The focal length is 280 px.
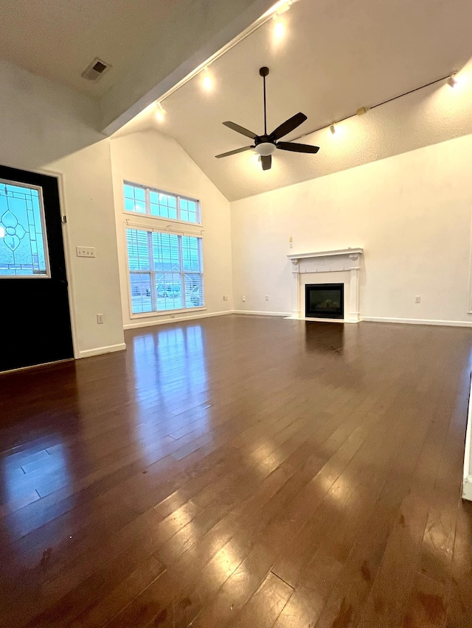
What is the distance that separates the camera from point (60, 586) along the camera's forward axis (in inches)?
30.9

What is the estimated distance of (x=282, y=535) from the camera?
92 centimetres

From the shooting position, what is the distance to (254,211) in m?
7.24

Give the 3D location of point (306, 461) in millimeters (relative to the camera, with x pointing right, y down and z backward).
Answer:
(333, 697, -1311)

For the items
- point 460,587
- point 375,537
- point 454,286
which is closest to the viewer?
point 460,587

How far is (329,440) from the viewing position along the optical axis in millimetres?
1476

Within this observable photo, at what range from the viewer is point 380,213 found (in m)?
5.37

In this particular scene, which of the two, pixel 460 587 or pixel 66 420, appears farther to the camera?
pixel 66 420

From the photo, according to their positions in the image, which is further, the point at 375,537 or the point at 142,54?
the point at 142,54

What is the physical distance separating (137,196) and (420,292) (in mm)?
5783

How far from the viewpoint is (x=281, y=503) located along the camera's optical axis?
1062 millimetres

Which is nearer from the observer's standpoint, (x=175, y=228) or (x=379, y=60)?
(x=379, y=60)

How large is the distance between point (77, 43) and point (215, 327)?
4138 mm

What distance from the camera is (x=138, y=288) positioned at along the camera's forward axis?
19.0ft

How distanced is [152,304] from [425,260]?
539cm

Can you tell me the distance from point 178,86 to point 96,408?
17.0 ft

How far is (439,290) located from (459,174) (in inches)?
75.7

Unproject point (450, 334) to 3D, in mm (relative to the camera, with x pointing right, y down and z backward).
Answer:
(3145, 303, -4074)

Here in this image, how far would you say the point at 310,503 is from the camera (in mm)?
1058

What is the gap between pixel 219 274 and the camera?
297 inches

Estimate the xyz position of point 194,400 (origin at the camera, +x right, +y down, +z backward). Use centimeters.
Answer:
(-31, 64, -207)

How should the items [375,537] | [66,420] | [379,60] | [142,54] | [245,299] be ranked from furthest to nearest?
[245,299] → [379,60] → [142,54] → [66,420] → [375,537]

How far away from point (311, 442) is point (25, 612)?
120 centimetres
